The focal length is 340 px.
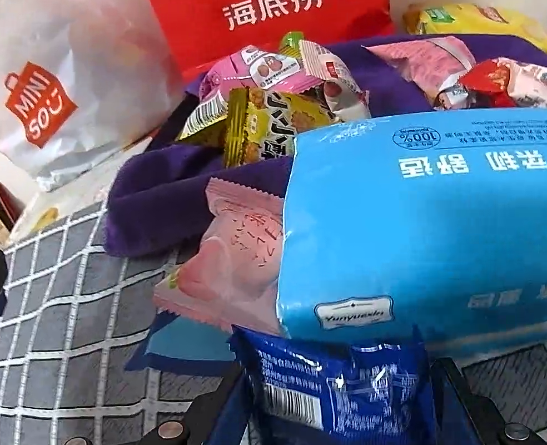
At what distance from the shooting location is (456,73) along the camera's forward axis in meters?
0.189

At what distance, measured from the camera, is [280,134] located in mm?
179

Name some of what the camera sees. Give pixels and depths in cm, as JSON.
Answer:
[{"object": "blue tissue pack", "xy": [476, 231], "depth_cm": 7.8}, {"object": "pink packet", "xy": [231, 263], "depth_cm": 14.0}, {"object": "purple towel", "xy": [159, 197], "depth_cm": 18.1}]

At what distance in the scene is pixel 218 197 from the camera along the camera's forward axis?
16.3cm

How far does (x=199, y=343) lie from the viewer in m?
0.150

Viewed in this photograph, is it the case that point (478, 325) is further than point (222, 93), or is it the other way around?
point (222, 93)

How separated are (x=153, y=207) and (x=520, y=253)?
0.172 m

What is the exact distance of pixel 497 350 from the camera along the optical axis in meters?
0.100

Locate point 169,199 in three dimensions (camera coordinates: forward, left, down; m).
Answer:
(0.179, 0.056, -0.013)

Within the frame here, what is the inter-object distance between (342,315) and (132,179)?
0.182 m

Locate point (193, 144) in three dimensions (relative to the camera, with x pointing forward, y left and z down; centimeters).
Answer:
(22.9, 5.6, -5.4)

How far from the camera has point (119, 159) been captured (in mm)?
347

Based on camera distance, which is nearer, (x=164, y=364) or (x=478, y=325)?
(x=478, y=325)

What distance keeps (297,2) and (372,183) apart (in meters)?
0.274

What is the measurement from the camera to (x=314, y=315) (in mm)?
83

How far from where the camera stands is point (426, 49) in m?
0.201

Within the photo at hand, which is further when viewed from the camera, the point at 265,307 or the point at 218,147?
the point at 218,147

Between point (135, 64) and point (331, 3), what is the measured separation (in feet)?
0.689
